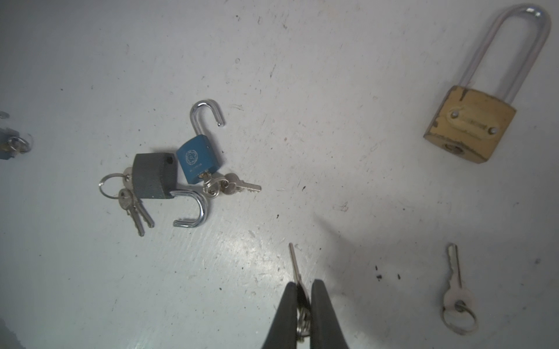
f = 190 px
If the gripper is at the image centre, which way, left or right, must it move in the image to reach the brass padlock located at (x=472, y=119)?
right
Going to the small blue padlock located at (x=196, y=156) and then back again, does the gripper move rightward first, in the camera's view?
no
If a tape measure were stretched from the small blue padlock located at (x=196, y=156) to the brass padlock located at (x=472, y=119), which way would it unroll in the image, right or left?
right
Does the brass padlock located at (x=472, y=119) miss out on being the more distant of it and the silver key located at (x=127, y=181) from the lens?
yes
